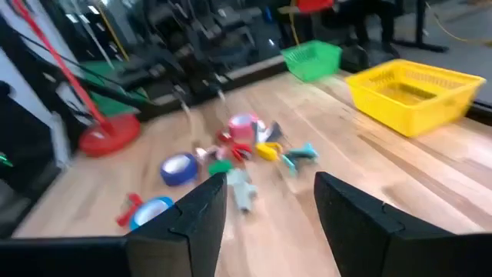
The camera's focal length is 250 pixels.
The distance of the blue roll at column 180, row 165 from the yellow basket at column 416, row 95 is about 16 in.
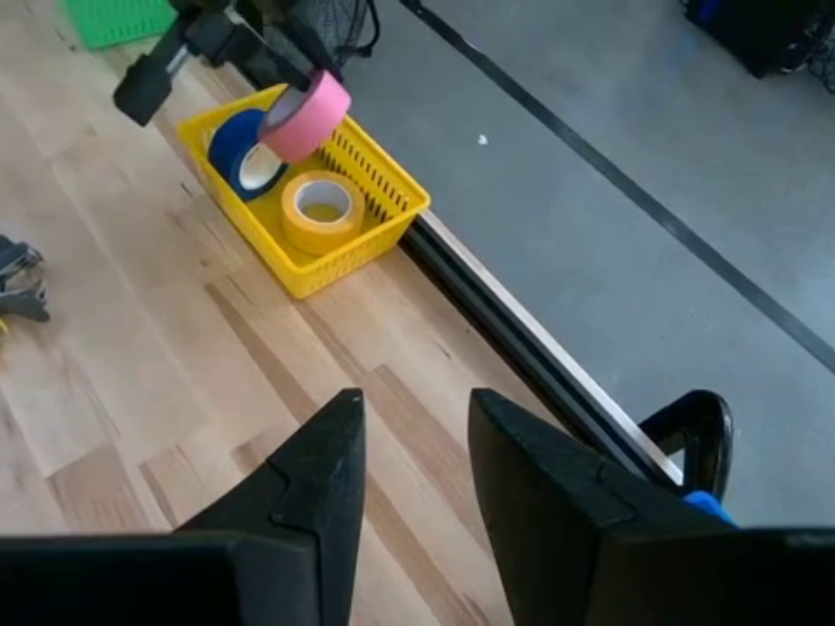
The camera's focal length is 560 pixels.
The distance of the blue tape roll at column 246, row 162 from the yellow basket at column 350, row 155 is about 3 in.
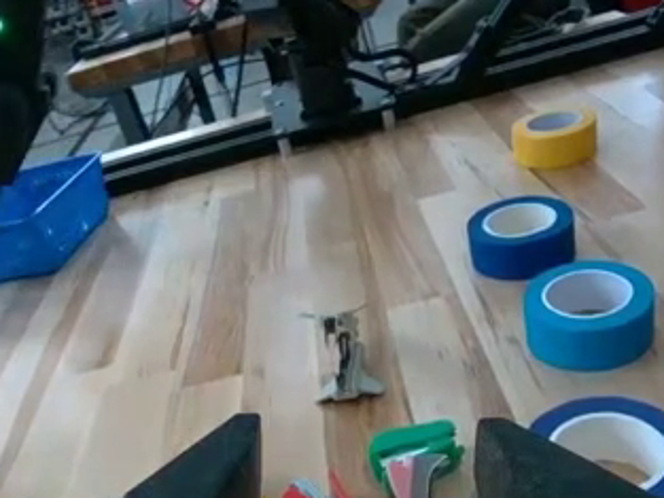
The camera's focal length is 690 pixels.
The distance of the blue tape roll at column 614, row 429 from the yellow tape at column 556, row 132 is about 12 in.
